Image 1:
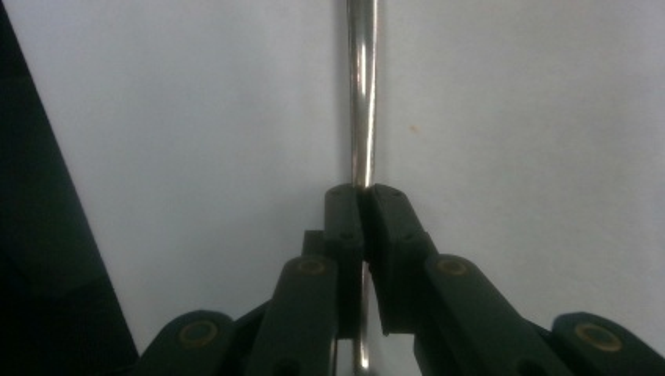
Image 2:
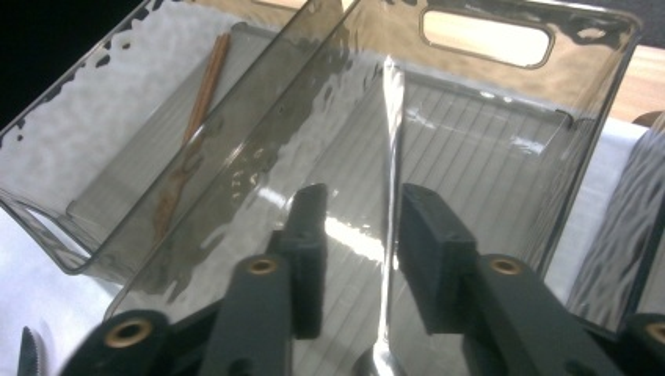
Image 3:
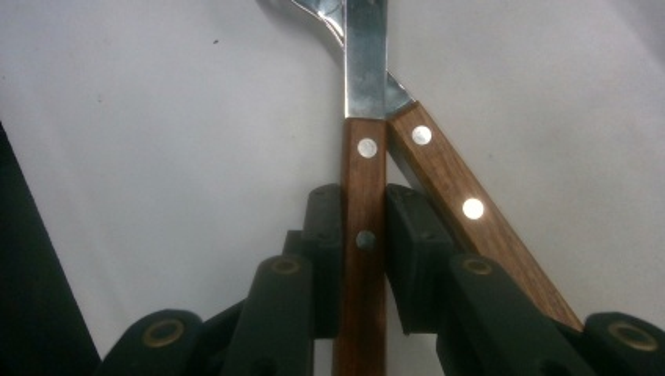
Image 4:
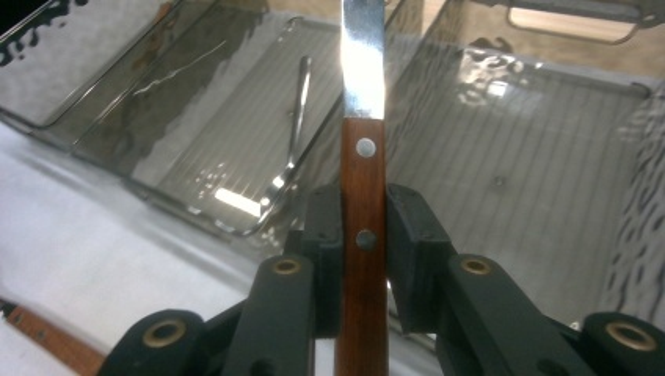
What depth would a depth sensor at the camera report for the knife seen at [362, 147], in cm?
8.6 cm
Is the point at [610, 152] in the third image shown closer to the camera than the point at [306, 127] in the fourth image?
yes
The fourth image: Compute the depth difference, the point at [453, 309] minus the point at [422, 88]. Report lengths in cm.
-19.2 cm
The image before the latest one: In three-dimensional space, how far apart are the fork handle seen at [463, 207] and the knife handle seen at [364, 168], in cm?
3.7 cm
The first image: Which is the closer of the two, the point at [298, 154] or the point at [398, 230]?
the point at [398, 230]
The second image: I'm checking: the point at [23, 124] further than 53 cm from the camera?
no
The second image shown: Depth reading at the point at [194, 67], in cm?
35.1 cm
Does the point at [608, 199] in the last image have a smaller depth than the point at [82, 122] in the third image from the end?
yes
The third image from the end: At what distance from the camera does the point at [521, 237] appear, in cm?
20.5 cm
